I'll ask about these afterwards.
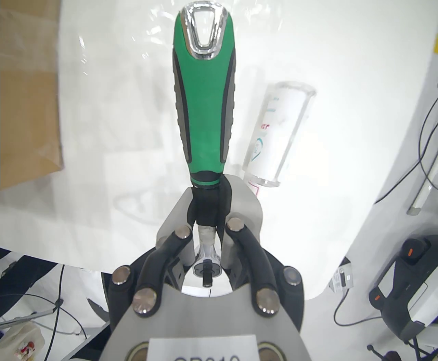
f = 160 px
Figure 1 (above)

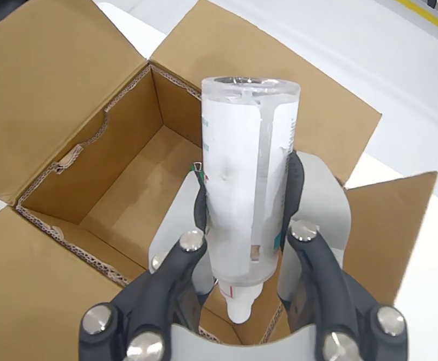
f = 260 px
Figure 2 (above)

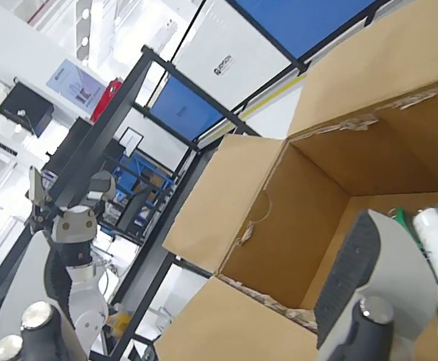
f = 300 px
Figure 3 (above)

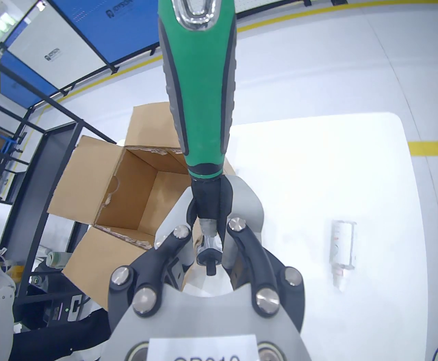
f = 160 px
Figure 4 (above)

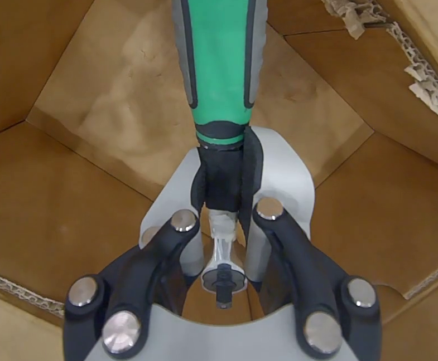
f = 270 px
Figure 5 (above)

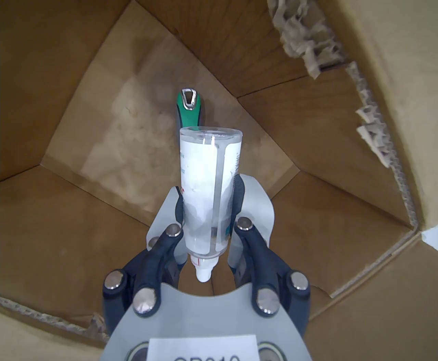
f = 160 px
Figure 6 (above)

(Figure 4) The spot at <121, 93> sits 84.6 inches from the camera.
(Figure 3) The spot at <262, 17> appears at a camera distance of 115.3 inches.
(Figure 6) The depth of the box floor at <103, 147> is 7.7 inches.
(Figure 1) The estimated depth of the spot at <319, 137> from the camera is 7.5 inches.
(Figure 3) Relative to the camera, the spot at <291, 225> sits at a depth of 17.4 inches.
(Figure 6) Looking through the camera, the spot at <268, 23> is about 2.6 inches away.
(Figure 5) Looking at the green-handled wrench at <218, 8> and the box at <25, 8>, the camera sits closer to the green-handled wrench.
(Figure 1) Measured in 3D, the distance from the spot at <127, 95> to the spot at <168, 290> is 8.0 inches.
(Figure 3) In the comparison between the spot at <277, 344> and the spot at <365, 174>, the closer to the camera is the spot at <277, 344>.
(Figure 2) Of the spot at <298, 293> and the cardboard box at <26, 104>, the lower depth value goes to the spot at <298, 293>.
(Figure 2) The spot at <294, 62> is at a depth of 13.0 inches.
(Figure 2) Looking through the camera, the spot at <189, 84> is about 13.3 inches away.
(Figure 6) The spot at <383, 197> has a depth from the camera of 4.7 inches.
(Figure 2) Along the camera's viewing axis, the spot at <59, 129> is 11.9 inches out.
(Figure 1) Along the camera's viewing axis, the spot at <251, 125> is 7.5 inches out.
